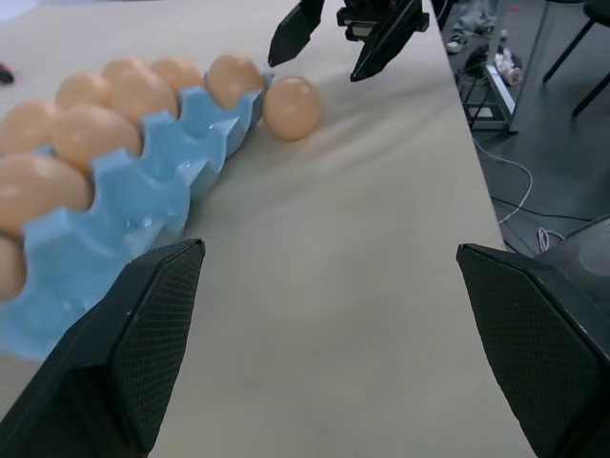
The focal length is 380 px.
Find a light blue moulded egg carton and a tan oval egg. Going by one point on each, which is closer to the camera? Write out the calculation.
Light blue moulded egg carton: at (77, 252), depth ≈ 15.2 cm
Tan oval egg: at (293, 109), depth ≈ 25.4 cm
Compare the depths: 15.2 < 25.4
Closer: light blue moulded egg carton
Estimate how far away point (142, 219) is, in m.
0.188
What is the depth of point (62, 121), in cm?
19.2
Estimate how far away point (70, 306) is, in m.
0.149
